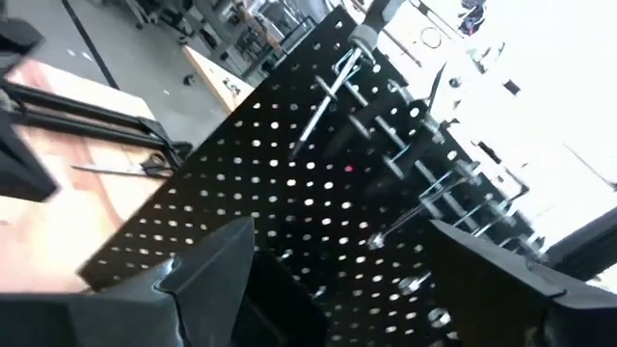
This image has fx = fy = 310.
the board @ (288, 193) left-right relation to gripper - Left.
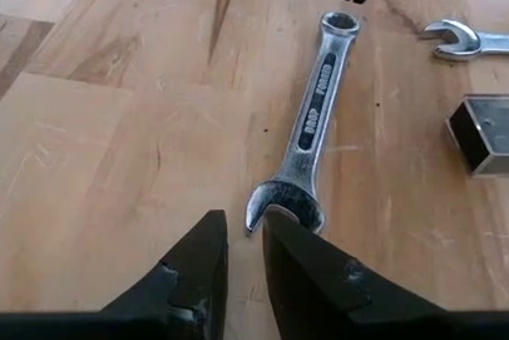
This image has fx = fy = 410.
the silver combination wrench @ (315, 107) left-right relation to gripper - Right.
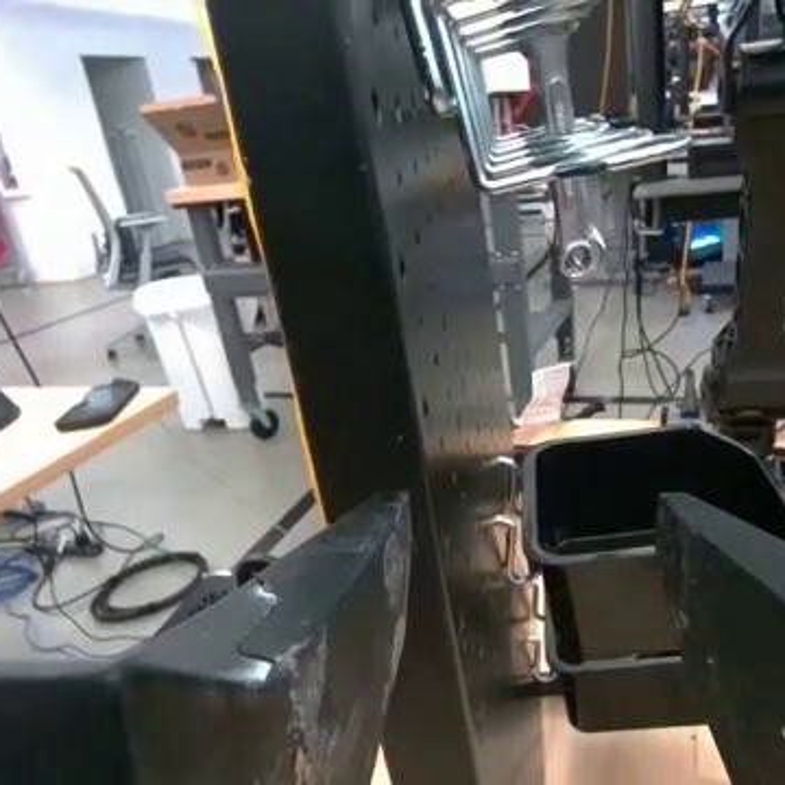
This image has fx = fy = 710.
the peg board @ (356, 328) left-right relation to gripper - Left.
